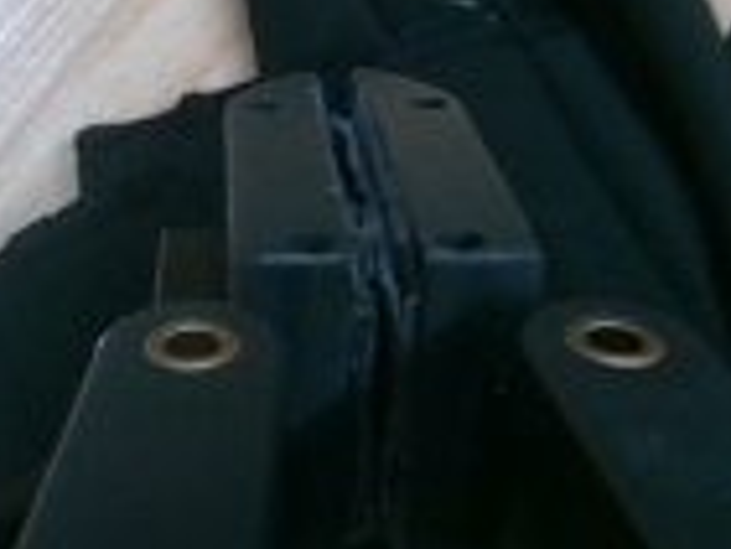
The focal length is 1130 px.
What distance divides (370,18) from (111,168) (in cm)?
3.8

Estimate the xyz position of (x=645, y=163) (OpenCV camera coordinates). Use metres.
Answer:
(0.035, -0.014, 0.146)

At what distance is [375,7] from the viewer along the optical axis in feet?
0.459

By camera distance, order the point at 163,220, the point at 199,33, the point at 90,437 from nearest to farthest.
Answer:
the point at 90,437, the point at 163,220, the point at 199,33

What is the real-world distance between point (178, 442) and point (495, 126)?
84 millimetres

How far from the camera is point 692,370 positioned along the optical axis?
7.5cm

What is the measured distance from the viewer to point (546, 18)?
15.2cm

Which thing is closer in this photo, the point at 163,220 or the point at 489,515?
the point at 489,515

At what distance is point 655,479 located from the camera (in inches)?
2.56

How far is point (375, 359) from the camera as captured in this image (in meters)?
0.088

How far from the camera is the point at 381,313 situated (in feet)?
0.287

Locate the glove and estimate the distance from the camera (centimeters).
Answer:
[681,54], 14.6 centimeters

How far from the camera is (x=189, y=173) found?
11.8 centimetres

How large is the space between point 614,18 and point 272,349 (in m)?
0.092

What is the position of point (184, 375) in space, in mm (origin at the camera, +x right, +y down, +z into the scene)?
(-12, 6, 72)

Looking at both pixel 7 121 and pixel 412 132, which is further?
pixel 7 121

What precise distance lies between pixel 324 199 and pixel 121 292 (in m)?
0.028

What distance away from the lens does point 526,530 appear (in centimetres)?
8.0
